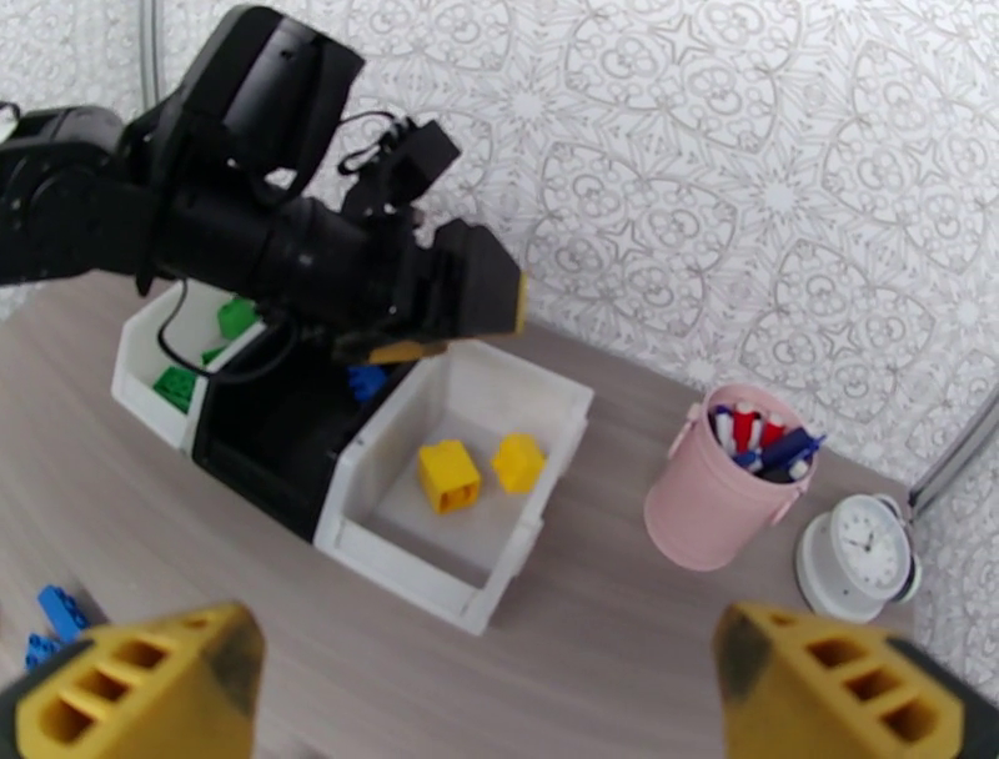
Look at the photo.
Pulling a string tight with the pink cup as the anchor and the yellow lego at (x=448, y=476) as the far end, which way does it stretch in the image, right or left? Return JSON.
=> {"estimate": "left"}
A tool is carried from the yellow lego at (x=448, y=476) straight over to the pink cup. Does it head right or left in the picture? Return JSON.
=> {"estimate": "right"}
